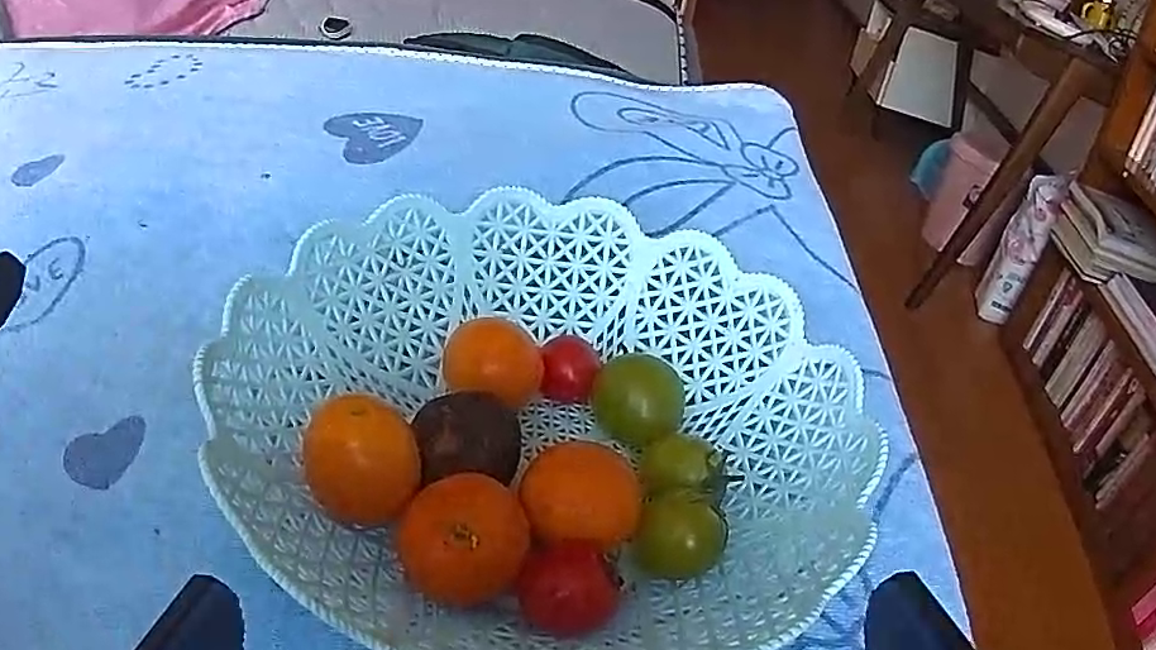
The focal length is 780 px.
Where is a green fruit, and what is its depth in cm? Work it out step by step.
Location: (684, 533)
Edges: (667, 578), (696, 494)
Span in pixels = √((696 - 667)² + (578 - 494)²) = 89 px
Real span ≈ 2.7 cm
Depth = focal length × real span / span in pixels = 780 × 2.7 / 89 = 23.7 cm
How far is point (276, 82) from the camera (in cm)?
51.7
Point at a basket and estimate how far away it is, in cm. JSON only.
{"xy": [368, 299], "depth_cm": 29.4}
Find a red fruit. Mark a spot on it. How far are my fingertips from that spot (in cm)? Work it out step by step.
Where the fingertips would meet: pixel (552, 581), depth ≈ 12.9 cm
Red fruit: pixel (565, 584), depth ≈ 21.3 cm
Ahead = object depth - fingertip depth = 21.3 - 12.9 = 8.4 cm
Right of the fingertips ≈ 0.4 cm
Down from the fingertips ≈ 2.5 cm
Straight-line distance = √(ahead² + right² + down²) = √(8.4² + 0.4² + 2.5²) = 8.8 cm
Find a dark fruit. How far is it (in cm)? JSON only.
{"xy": [461, 430], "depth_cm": 24.6}
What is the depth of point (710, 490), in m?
0.252
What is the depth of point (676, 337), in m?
0.313
